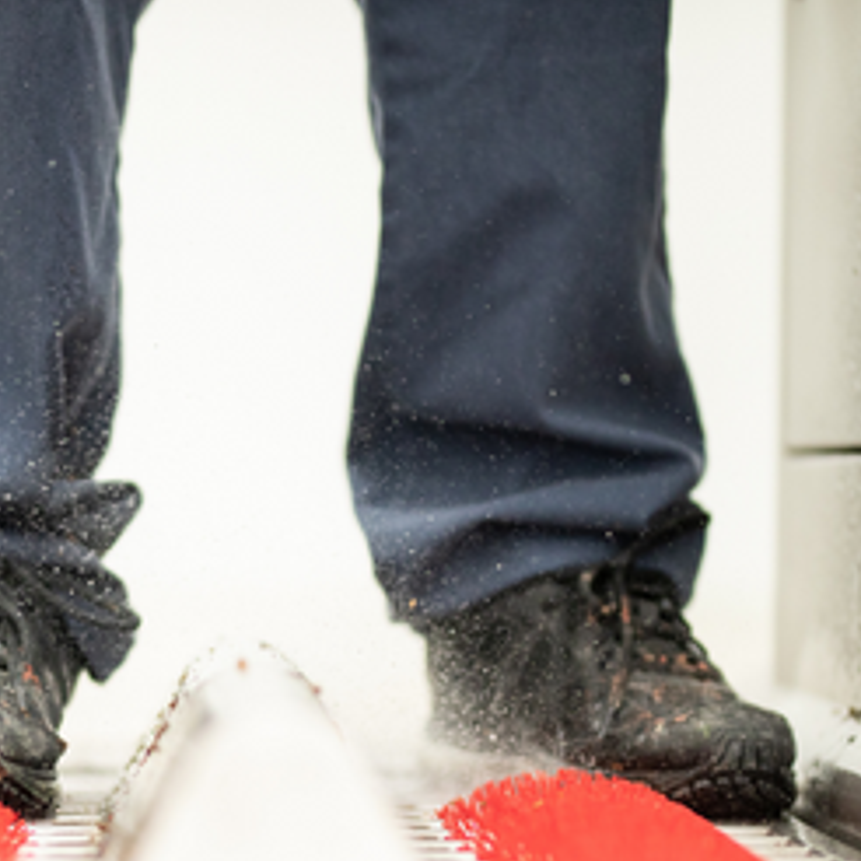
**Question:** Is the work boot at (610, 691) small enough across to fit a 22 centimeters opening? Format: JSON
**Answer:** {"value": true}

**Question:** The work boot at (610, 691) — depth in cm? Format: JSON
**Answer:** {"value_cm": 109.6}

